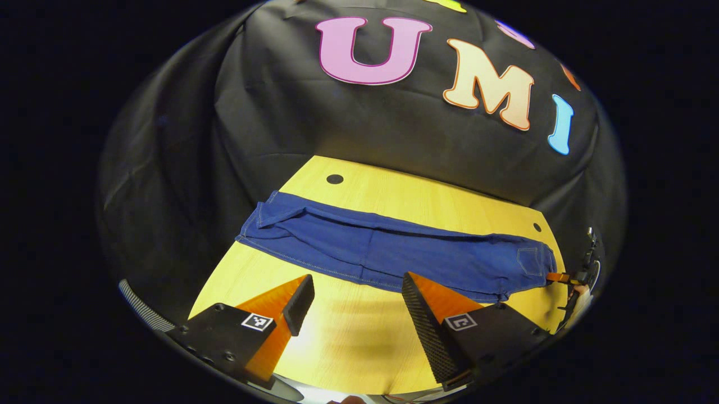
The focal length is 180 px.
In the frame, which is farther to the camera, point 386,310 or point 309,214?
point 309,214

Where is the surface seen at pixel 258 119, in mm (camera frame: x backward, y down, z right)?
(-542, -378, -392)

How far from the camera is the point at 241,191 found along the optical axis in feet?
2.376

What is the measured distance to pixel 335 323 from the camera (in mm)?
246

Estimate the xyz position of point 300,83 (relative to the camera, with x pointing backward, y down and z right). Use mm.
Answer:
(-424, -440, -188)

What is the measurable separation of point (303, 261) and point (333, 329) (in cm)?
17.0

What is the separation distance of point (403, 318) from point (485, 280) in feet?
0.734

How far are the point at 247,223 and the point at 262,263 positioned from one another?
133 millimetres

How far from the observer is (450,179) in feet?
1.910

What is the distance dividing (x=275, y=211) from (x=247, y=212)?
51.7cm

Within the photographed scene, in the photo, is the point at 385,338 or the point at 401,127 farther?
the point at 401,127

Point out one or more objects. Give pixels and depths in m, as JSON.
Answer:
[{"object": "yellow tabletop", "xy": [359, 336], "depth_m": 0.228}, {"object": "cuffs", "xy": [269, 216], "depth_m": 0.400}, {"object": "jeans", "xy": [393, 252], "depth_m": 0.371}]

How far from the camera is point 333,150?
63.7 centimetres

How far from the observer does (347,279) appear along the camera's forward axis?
0.318m

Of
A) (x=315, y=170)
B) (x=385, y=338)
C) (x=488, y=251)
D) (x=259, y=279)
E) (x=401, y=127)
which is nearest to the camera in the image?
(x=385, y=338)

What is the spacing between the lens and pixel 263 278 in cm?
29.6

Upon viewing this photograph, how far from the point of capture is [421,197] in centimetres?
54.6

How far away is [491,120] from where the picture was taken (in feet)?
1.147
